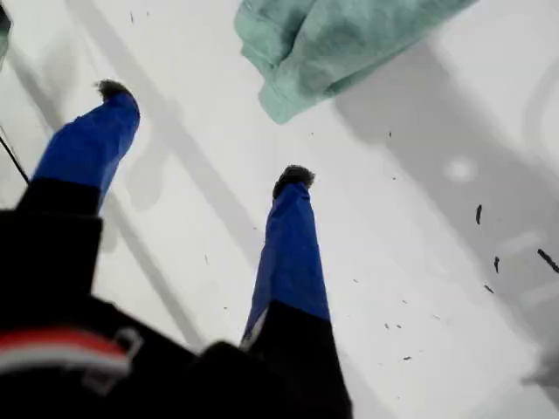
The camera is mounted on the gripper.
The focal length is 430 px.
greater camera distance (the spot at pixel (127, 252), the spot at pixel (432, 152)) - The spot at pixel (127, 252).
the spot at pixel (454, 143) range from camera - 234 millimetres.
shallower of the spot at pixel (56, 114) and the spot at pixel (540, 143) - The spot at pixel (540, 143).
closer one (the spot at pixel (510, 24), the spot at pixel (365, 394)) - The spot at pixel (510, 24).
